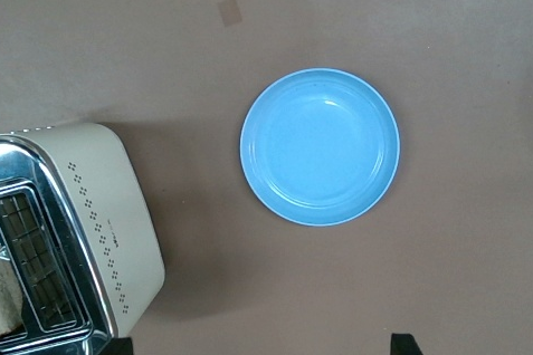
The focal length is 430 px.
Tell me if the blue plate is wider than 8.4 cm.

yes

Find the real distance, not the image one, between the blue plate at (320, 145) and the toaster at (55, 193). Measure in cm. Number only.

30.4

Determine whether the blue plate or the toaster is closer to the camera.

toaster

